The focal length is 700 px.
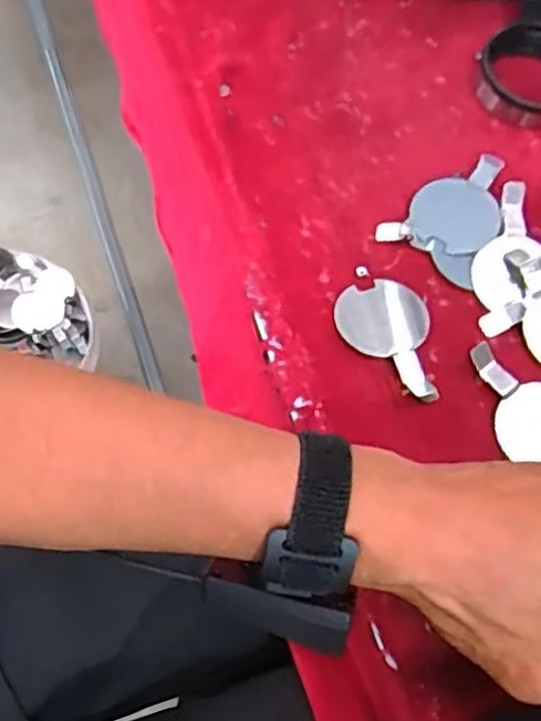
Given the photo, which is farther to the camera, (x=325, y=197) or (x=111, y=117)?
(x=111, y=117)

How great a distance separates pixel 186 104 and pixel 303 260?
14.5cm

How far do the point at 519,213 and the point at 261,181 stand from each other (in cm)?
15.9

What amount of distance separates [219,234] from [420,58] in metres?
0.20

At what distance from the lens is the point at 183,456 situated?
0.26 meters

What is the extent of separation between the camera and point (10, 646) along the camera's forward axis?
0.37 m

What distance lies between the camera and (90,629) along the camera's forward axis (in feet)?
1.27

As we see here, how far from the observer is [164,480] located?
26.0 centimetres

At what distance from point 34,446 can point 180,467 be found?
0.06m

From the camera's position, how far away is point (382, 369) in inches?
17.02

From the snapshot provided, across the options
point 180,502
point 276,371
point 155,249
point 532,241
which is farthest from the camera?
point 155,249

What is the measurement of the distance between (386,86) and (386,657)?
37.6cm

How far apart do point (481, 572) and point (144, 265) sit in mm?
1072

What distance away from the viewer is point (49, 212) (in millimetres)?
1275

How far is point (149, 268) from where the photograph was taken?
1.27m

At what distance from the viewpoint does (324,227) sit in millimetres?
473

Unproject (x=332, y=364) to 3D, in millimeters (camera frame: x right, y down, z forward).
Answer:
(33, 6, 428)

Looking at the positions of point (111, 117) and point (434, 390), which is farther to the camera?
point (111, 117)

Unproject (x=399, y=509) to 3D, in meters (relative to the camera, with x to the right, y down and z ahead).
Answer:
(0.049, 0.058, 0.276)

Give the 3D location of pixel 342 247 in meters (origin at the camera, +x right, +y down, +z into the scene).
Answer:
(0.040, -0.064, 0.468)

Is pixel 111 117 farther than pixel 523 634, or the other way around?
pixel 111 117

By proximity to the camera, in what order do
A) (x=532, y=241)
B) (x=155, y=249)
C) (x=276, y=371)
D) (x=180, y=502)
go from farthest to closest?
(x=155, y=249) → (x=532, y=241) → (x=276, y=371) → (x=180, y=502)

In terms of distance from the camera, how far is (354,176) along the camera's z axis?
0.50 m
